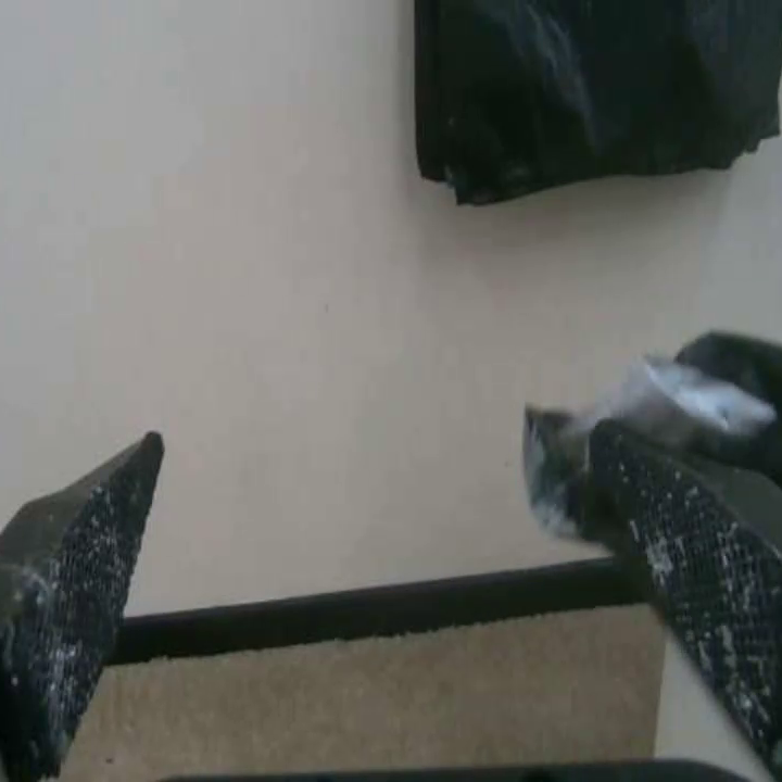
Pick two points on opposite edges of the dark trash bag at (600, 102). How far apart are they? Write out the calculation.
True span ≈ 28.1 cm
Edges: (416, 102), (777, 102)
Span in the image = 777 - 416 = 361 px
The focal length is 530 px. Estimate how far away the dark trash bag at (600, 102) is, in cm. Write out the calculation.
Distance from the camera = focal length · true span / span in the image = 530 · 28.1 / 361 = 41.3 cm
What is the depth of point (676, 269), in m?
0.521
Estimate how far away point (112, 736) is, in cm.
58.0
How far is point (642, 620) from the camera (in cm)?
62.4
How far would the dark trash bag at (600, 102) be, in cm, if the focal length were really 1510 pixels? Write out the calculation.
Distance from the camera = focal length · true span / span in the image = 1510 · 28.1 / 361 = 117.5 cm
